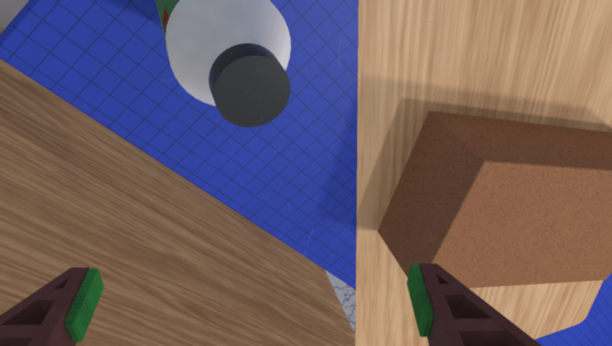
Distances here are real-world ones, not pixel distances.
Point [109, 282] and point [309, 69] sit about 55 centimetres from each other.
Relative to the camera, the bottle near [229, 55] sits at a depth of 18 centimetres.
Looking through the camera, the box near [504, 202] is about 38 centimetres away.
